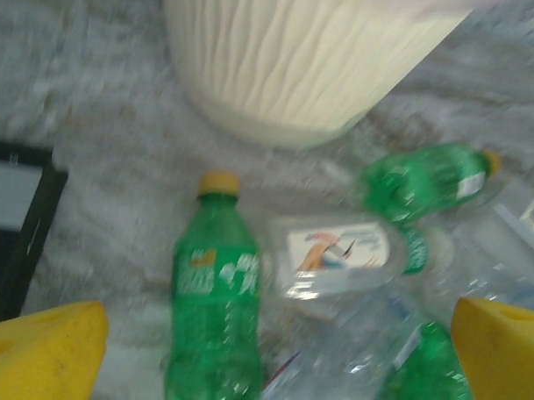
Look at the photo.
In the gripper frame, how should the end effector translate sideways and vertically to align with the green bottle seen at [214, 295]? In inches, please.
The sideways and vertical offset from the gripper's axis to the green bottle seen at [214, 295] is 1.5 inches to the left and 3.0 inches down.
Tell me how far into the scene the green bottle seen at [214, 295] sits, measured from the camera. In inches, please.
The camera is 8.3 inches from the green bottle seen at [214, 295].
